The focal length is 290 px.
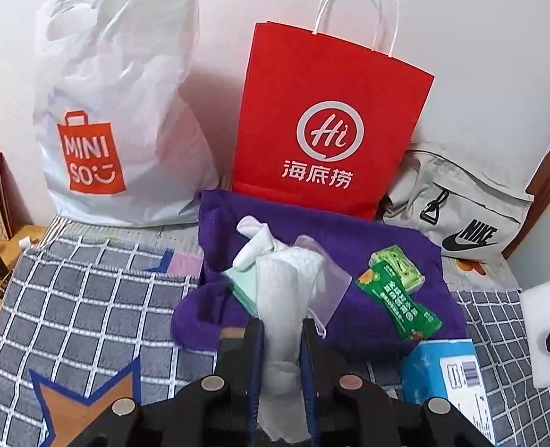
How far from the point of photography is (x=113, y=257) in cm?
32.4

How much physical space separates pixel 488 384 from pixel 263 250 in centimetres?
36.9

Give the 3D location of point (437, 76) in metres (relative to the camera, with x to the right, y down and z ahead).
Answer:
(0.278, -0.265, 0.402)

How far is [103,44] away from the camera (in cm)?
19.3

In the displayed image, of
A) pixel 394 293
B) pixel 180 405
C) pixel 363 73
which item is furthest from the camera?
pixel 394 293

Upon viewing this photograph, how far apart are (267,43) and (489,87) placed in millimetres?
438

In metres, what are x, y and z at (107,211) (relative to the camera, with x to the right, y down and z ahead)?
(-0.215, -0.020, 0.330)

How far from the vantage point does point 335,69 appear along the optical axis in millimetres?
299

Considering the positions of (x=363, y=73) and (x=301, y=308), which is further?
(x=363, y=73)

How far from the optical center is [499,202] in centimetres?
41.9

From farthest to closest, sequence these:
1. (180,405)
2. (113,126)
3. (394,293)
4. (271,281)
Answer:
(394,293)
(113,126)
(271,281)
(180,405)

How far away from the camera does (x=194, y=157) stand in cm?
34.2

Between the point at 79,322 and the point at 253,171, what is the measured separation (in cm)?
29.3

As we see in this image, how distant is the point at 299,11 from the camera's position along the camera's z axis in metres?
0.343

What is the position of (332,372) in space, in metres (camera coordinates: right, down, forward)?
(0.018, 0.046, 0.081)

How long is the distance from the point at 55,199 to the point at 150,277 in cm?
20.7

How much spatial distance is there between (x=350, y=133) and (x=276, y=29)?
160mm

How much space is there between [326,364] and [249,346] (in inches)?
1.06

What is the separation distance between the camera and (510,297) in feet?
1.407

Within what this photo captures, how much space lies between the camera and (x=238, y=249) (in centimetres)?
37.8

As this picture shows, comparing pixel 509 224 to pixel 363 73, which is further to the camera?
pixel 509 224

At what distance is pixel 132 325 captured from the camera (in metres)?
0.268

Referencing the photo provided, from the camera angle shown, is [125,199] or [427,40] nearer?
[125,199]
